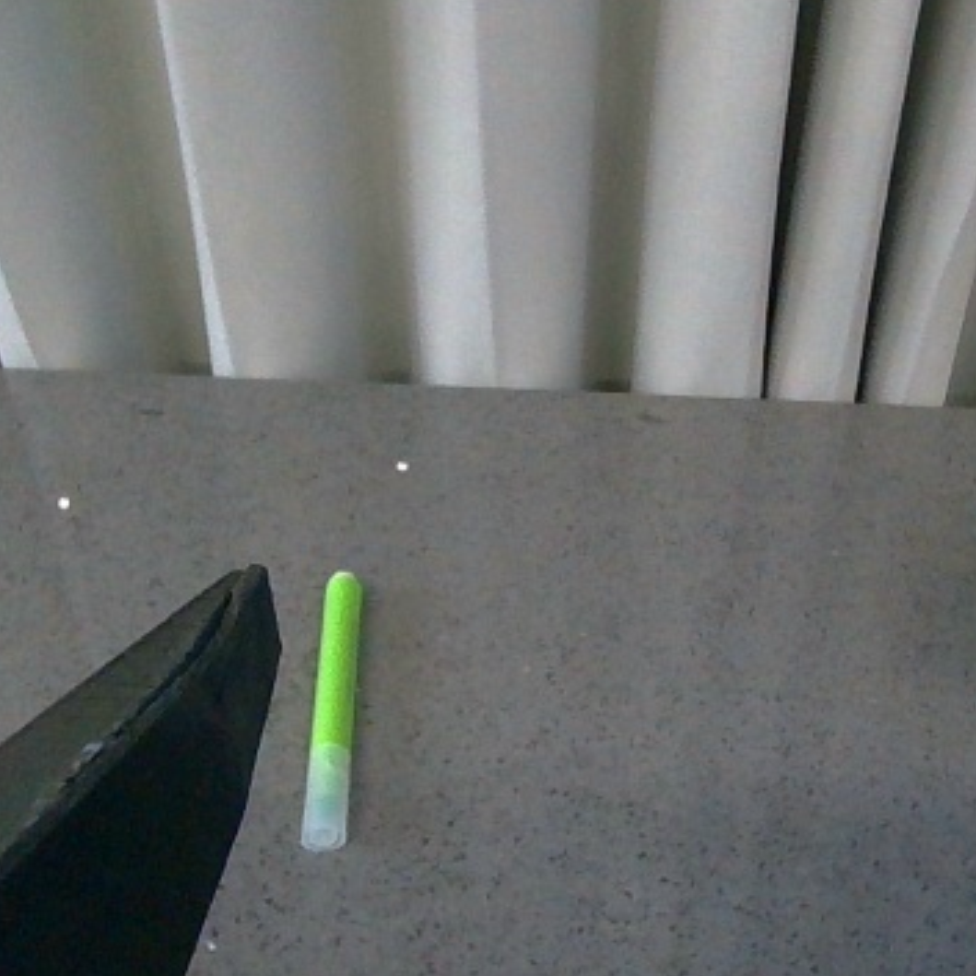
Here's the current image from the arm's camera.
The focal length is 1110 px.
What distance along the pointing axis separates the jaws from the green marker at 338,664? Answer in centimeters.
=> Close to 25.6 centimeters.
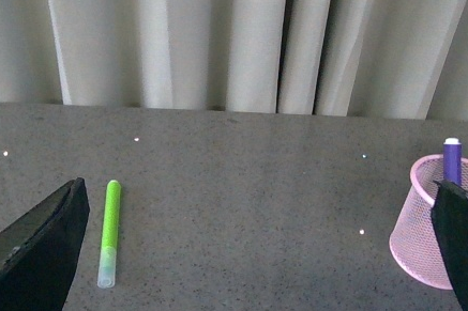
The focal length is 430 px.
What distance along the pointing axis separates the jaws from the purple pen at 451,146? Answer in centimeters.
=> Close to 25.2 centimeters.
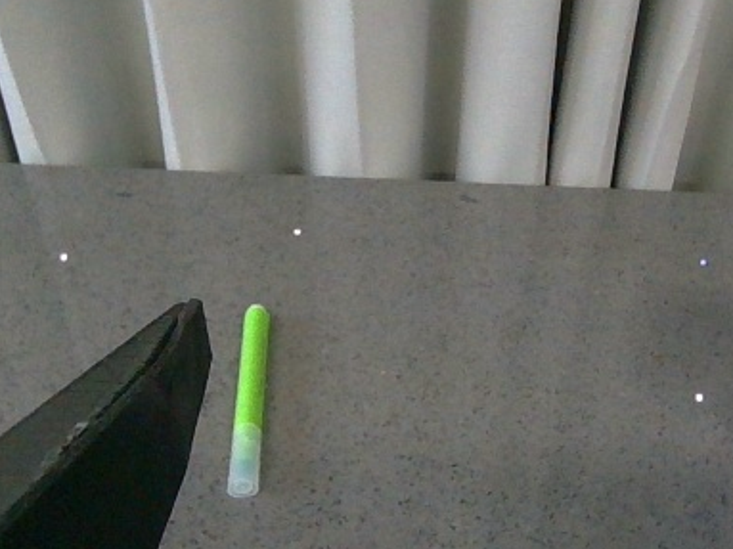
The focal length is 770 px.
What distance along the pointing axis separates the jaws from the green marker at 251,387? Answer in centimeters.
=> Close to 24.2 centimeters.
